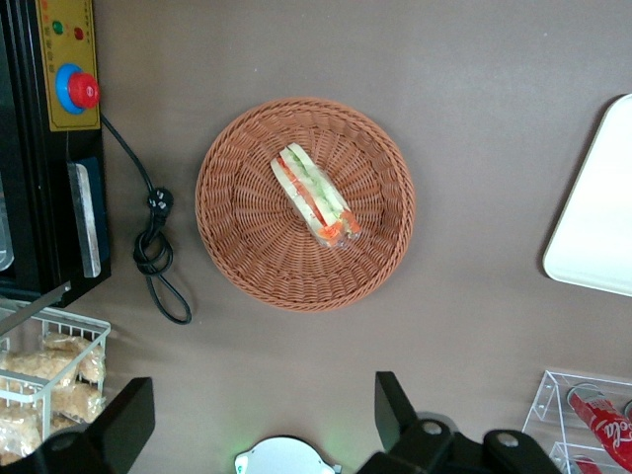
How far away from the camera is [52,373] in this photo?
594mm

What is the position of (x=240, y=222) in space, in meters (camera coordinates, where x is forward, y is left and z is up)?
(0.567, 0.115, 0.029)

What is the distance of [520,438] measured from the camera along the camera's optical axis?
0.329ft

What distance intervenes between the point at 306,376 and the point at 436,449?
59.1 cm

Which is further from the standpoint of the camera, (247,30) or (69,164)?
(247,30)

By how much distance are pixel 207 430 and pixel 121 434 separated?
0.68 metres

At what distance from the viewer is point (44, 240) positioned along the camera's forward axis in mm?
473

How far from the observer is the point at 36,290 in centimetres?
49.7

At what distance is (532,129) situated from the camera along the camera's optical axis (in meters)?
0.51

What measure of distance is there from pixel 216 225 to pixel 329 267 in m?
0.17

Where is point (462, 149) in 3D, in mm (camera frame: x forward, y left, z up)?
(525, -198, 127)

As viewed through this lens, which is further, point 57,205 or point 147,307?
point 147,307

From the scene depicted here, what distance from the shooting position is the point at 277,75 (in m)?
0.51

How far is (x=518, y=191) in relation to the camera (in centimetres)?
53.7

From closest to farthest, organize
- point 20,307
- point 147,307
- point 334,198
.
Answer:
point 334,198
point 20,307
point 147,307

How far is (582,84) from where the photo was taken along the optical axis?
1.605 feet

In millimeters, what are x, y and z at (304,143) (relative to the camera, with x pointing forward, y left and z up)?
(524, 19, 135)

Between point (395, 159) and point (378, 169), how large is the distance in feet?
0.13

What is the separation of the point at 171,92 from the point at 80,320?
1.366ft

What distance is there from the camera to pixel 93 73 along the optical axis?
0.50 meters

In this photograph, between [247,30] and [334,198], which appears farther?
[247,30]

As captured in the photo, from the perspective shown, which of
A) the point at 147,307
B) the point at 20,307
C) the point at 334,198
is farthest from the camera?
the point at 147,307

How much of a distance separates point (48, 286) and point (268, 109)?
0.36 m
